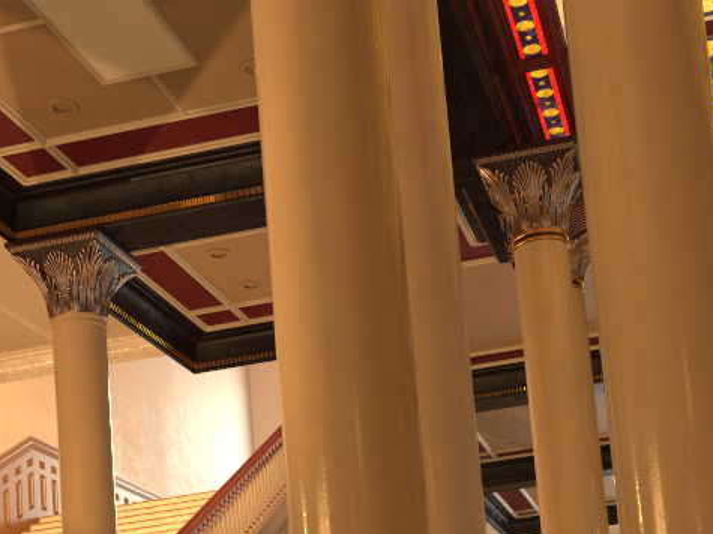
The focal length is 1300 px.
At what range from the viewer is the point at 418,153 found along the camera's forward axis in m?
4.39

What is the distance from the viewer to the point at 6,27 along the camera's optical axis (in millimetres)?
7713

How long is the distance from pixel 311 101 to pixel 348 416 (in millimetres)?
825

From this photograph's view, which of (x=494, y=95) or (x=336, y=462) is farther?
(x=494, y=95)

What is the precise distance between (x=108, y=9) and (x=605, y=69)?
15.5ft

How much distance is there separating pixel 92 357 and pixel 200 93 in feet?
6.33

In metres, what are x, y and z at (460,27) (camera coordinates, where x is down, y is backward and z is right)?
(-1.21, -7.36, 0.53)

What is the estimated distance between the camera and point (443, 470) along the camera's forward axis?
3.98 m

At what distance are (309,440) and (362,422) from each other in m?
0.14

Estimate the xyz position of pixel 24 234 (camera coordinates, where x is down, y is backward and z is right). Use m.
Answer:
(-0.16, -9.38, -2.20)

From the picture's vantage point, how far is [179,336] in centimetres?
1169

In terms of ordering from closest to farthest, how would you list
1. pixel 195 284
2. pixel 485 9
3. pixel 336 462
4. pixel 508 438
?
pixel 336 462, pixel 485 9, pixel 195 284, pixel 508 438

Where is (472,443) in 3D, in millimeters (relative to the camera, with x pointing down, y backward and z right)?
(534, -4083, 356)

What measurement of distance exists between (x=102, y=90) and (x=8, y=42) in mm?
644

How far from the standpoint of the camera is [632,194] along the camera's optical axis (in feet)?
10.5

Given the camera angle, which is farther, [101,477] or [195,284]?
[195,284]

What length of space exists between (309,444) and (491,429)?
12.5 m

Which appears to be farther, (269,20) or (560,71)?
(560,71)

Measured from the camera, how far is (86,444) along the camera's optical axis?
8.86m

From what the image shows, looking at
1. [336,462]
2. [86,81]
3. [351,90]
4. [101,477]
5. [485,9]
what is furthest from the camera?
[101,477]

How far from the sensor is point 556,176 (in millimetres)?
8487

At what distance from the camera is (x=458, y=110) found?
8119 millimetres

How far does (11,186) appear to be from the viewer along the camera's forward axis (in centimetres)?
922
